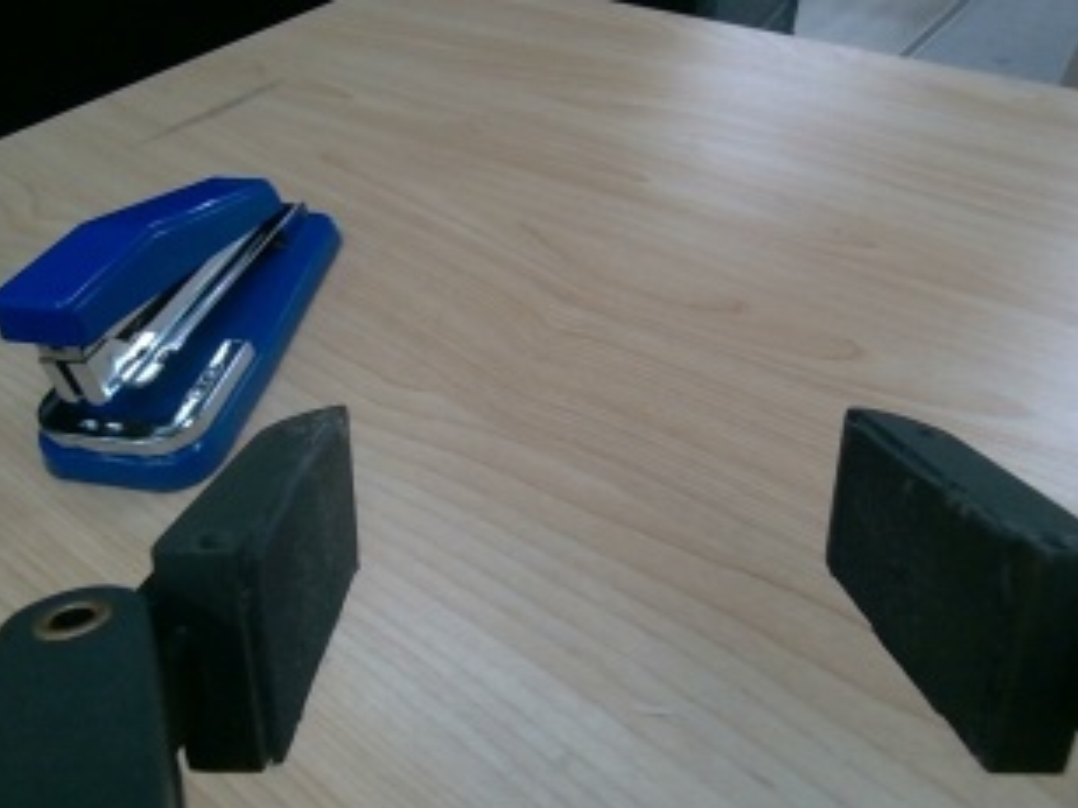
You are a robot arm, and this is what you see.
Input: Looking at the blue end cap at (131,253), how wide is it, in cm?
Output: 2.7 centimetres.
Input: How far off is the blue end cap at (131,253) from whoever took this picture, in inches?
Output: 8.2 inches.
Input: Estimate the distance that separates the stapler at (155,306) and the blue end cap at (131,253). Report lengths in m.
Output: 0.024 metres.
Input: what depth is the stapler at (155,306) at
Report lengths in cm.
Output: 22.9 centimetres.
